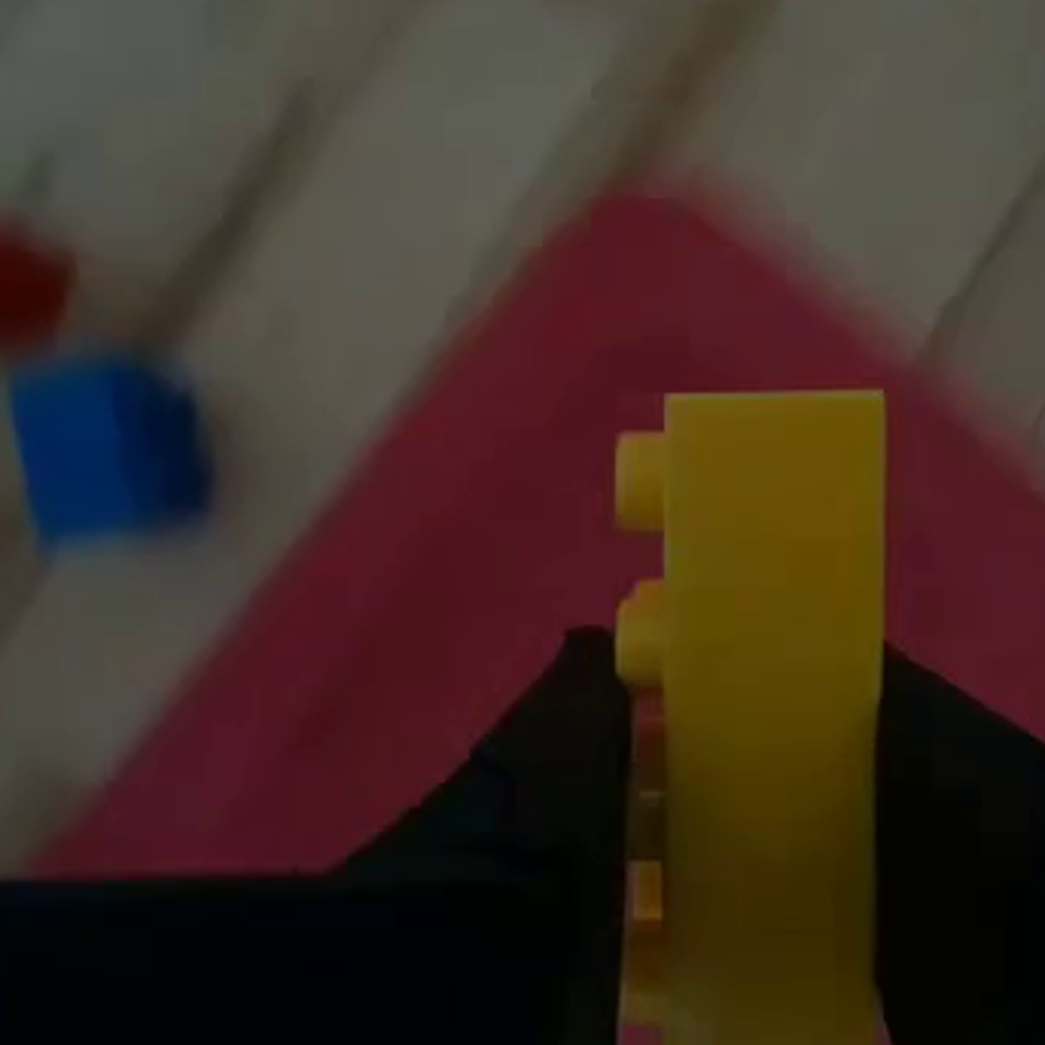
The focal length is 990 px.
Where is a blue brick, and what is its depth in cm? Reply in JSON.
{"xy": [108, 421], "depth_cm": 18.4}
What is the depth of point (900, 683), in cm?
9.0
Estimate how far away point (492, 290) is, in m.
0.219
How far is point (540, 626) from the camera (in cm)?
22.1
